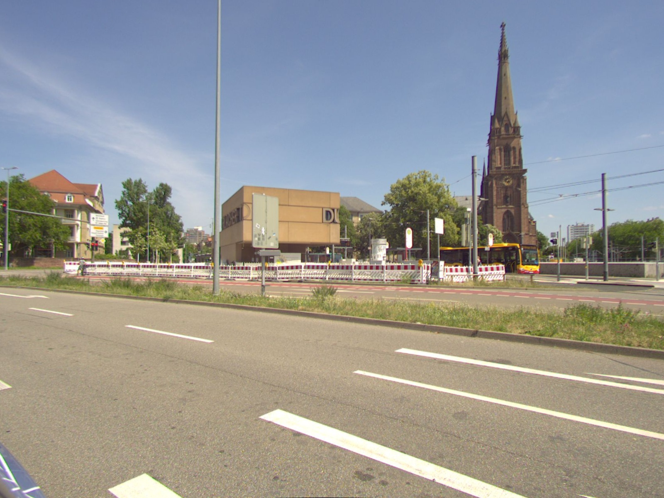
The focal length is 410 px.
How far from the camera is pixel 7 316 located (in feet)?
36.2

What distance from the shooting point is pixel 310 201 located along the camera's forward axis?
37.8m

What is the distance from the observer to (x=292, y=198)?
37.1 meters

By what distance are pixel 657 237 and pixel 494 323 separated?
3489cm

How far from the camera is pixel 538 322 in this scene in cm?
832

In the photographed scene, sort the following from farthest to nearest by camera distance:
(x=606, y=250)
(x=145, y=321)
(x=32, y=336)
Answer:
(x=606, y=250) > (x=145, y=321) > (x=32, y=336)

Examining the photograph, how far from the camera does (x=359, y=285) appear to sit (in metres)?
23.4

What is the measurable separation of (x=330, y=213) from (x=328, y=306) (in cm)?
2778

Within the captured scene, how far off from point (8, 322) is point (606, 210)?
1270 inches

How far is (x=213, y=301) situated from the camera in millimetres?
12766

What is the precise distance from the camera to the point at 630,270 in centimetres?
3885

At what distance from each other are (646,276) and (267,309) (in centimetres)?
4039

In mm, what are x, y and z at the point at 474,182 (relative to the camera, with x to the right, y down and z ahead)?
(8090, -3643, 23578)

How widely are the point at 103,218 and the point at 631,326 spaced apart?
45.9 m

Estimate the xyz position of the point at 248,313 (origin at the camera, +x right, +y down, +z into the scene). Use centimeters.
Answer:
(-217, 163, 1069)

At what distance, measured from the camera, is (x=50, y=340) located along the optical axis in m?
7.54

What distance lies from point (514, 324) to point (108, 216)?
43870mm

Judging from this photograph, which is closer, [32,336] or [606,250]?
[32,336]

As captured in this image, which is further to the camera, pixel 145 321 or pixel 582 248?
pixel 582 248

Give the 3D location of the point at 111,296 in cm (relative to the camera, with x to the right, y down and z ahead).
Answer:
(-831, 175, 1549)

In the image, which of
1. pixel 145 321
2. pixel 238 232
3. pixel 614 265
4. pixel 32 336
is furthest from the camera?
pixel 614 265

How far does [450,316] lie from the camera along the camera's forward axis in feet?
28.1

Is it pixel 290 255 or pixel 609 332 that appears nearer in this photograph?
pixel 609 332
